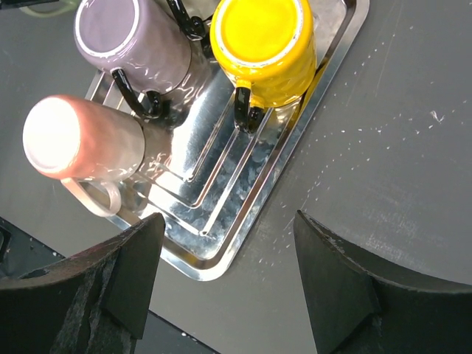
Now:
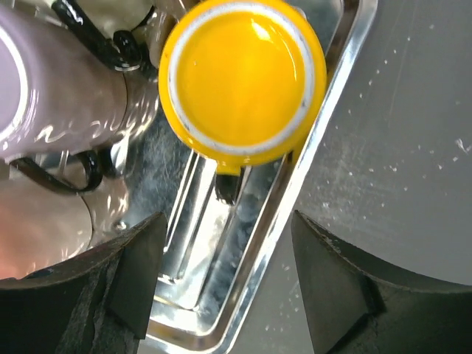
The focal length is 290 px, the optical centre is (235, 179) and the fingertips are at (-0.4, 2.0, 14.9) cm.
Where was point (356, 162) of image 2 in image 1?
[348, 122]
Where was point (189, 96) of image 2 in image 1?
[226, 31]
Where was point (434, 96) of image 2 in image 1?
[413, 77]
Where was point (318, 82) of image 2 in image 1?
[305, 25]
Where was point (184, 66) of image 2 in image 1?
[226, 15]
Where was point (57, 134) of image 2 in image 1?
[142, 63]
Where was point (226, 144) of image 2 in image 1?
[244, 61]
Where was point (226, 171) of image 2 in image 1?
[244, 85]
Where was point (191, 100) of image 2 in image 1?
[227, 33]
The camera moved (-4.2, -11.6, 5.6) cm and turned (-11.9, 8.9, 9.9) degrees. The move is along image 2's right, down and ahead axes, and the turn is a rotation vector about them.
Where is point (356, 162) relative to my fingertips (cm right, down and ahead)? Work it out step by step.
In image 1: (348, 122)
Lens distortion: small
Corrected for the turn = (348, 122) rotated by (11.9, -8.9, -9.9) degrees = (288, 44)
Shift in y = 44 - 162 = -118 px
Pixels from centre = 44 - 179 = -135 px
Depth = (focal length * move down - pixels from centre * move ahead) / shift = (290 * (-11.6) - (-135) * 5.6) / (-118) = (-3364 - (-756)) / (-118) = -2608 / (-118) = 22.1 cm
Right of the camera = (x - centre x) * depth / focal length = (356 - 235) * 22.1 / 290 = 9.2 cm
Down from the camera = (y - centre y) * depth / focal length = (162 - 179) * 22.1 / 290 = -1.3 cm
Offset = (right, down, depth) - fingertips = (9.2, -1.3, 22.1) - (-0.4, 2.0, 14.9) = (9.6, -3.3, 7.2) cm
Between the fingers? no
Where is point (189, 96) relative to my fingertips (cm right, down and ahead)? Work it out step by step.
In image 1: (226, 31)
Lens distortion: small
Corrected for the turn = (226, 31) rotated by (11.9, -8.9, -9.9) degrees = (140, -52)
Shift in y = -52 - 96 = -148 px
Pixels from centre = -52 - 179 = -231 px
Depth = (focal length * move down - pixels from centre * move ahead) / shift = (290 * (-11.6) - (-231) * 5.6) / (-148) = (-3364 - (-1293.6)) / (-148) = -2070.4 / (-148) = 14.0 cm
Right of the camera = (x - centre x) * depth / focal length = (189 - 235) * 14.0 / 290 = -2.2 cm
Down from the camera = (y - centre y) * depth / focal length = (96 - 179) * 14.0 / 290 = -4.0 cm
Offset = (right, down, depth) - fingertips = (-2.2, -4.0, 14.0) - (-0.4, 2.0, 14.9) = (-1.8, -6.0, -0.9) cm
Between the fingers? no
